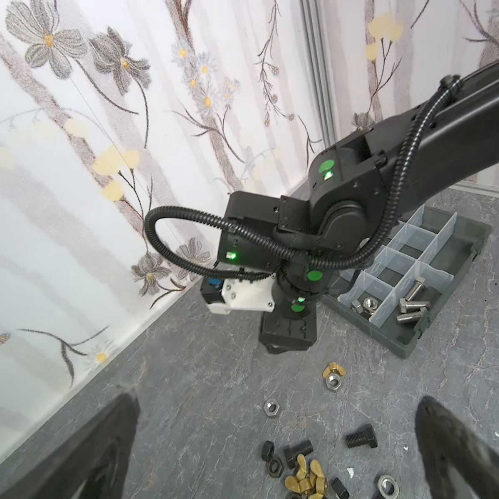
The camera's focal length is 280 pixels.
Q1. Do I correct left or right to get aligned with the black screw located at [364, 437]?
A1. Relative to my fingers, the black screw located at [364, 437] is on my right.

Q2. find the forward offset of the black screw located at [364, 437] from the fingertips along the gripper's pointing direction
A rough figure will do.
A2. The forward distance from the fingertips along the approach axis to the black screw located at [364, 437] is 17 cm.

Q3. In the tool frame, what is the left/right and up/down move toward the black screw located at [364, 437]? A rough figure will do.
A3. The alignment correction needed for the black screw located at [364, 437] in the gripper's frame is 12 cm to the right and 30 cm down.

